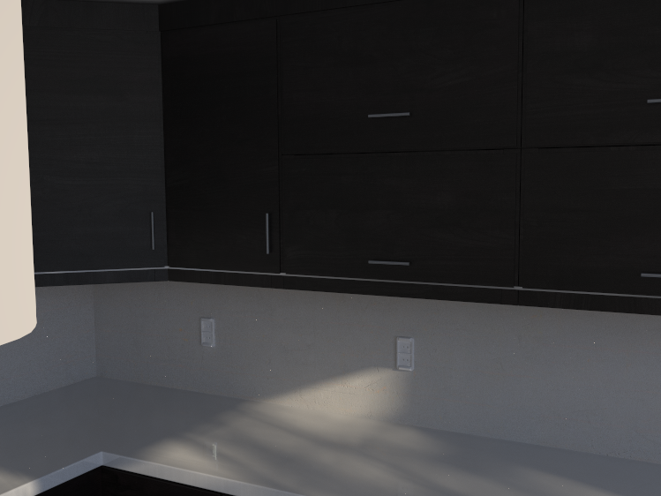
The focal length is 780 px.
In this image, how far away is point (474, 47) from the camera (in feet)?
6.79

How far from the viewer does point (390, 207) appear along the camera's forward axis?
2.22 meters

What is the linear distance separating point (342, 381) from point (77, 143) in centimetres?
119

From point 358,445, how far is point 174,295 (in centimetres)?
102

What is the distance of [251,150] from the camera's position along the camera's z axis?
2.41 m

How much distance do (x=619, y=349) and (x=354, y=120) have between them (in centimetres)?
101

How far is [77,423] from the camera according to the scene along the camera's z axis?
263 centimetres

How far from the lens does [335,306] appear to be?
270 centimetres

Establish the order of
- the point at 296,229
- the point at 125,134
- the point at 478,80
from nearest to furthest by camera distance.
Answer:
the point at 478,80, the point at 296,229, the point at 125,134

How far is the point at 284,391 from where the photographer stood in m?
2.83

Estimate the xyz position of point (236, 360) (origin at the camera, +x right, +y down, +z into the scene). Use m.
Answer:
(-0.35, 0.42, 2.92)

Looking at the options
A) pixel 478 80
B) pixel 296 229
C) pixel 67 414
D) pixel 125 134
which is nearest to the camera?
pixel 478 80

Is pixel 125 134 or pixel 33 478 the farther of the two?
pixel 125 134

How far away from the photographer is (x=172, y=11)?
8.23 feet

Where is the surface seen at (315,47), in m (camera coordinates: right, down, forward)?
(-0.04, -0.58, 2.28)

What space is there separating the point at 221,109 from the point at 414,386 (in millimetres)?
1092

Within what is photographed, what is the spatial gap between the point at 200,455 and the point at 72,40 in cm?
136

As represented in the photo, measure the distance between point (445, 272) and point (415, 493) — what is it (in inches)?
23.4

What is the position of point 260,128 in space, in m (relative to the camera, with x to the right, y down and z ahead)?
(-0.21, -0.36, 2.39)

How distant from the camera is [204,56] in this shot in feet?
8.09

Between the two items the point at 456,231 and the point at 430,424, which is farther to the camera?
the point at 430,424

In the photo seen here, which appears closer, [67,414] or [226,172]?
[226,172]

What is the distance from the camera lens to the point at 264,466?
223 cm
